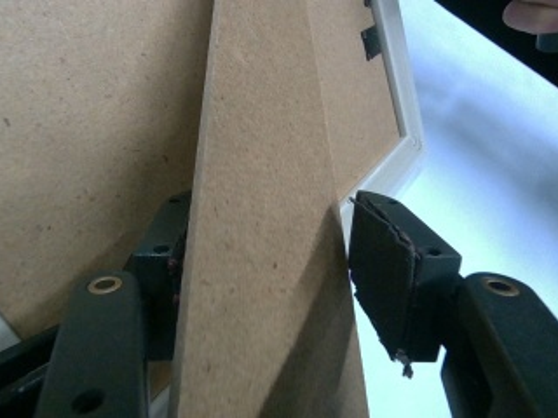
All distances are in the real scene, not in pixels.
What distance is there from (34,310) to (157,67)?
0.09m

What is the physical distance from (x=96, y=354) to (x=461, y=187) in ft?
0.87

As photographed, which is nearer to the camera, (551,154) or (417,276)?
(417,276)

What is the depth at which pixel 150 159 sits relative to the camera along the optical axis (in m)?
0.13

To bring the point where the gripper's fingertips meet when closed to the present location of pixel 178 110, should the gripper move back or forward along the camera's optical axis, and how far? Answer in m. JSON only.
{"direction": "forward", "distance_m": 0.025}

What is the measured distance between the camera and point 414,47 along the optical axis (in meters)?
0.35

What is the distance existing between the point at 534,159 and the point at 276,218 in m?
0.32

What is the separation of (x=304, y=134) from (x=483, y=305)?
2.33 inches

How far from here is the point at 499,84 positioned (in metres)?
0.38

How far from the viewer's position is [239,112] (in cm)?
8.9

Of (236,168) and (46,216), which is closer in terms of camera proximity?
(236,168)

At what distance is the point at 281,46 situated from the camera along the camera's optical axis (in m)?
0.12

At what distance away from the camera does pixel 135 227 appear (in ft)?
0.41

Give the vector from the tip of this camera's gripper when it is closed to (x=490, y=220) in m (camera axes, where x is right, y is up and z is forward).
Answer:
(0.140, 0.000, 0.149)

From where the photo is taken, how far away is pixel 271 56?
0.348 ft

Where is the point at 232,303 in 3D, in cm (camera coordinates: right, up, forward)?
(-0.9, -1.7, 6.9)

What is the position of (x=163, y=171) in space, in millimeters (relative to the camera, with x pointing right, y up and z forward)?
(-42, 14, 133)

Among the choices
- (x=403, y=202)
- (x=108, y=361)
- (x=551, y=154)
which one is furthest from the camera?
(x=551, y=154)

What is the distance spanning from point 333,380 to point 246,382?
2.2cm

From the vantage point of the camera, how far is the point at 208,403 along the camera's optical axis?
0.196ft

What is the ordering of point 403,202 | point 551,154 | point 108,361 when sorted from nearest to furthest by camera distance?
point 108,361 → point 403,202 → point 551,154

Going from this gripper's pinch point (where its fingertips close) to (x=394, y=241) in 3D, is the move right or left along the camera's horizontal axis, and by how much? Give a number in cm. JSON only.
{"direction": "right", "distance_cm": 2.5}

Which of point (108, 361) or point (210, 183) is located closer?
point (108, 361)

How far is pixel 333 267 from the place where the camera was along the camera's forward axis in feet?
0.30

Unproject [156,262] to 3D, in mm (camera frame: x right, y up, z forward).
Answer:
(-24, -10, 71)

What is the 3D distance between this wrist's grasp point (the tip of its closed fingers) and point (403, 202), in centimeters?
14.6
